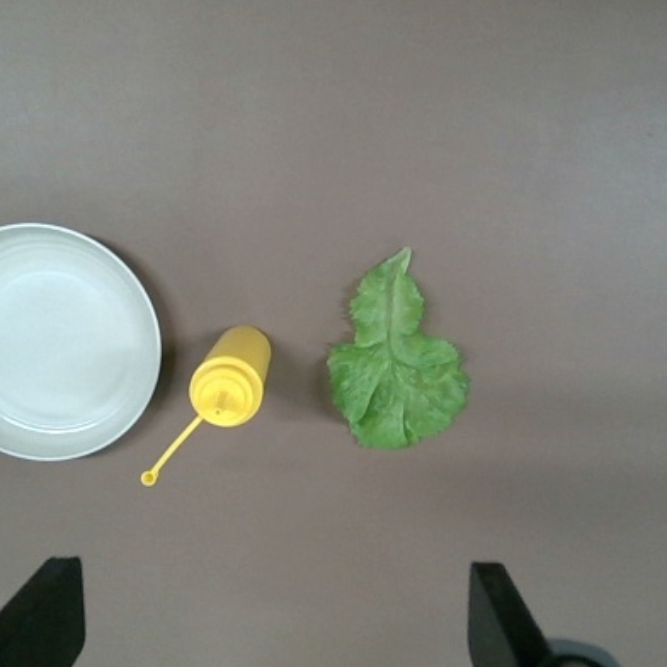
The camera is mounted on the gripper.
Q: What lateral and vertical jog brings the TCP onto the line toward the yellow squeeze bottle seen at x=228, y=378? Answer in cm.
A: 4.9 centimetres left and 0.4 centimetres up
Q: How far ahead along the tool axis is the yellow squeeze bottle seen at x=228, y=378 from the TCP? Answer in cm.
A: roughly 25.9 centimetres
Q: my fingertips and the leaf seen at x=399, y=378: how far apart? Answer in cm.
A: roughly 40.2 centimetres
